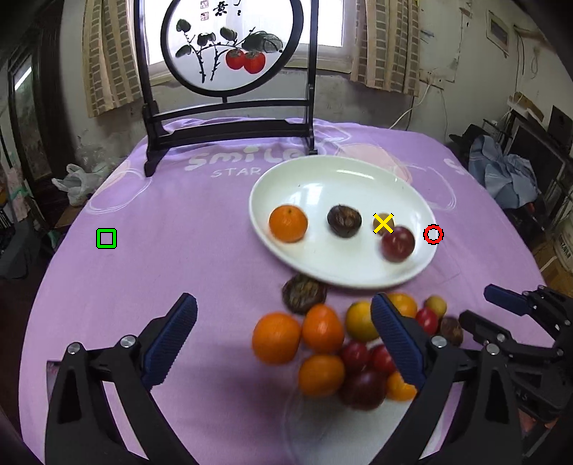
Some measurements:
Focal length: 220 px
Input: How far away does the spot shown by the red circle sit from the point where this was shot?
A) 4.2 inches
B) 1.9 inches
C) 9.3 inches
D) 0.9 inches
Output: C
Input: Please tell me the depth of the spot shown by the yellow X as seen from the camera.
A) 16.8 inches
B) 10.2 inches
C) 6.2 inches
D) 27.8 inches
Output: B
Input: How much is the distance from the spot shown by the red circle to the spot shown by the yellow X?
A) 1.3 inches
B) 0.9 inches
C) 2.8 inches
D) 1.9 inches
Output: C
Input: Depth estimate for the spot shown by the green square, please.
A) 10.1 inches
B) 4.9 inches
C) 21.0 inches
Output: A
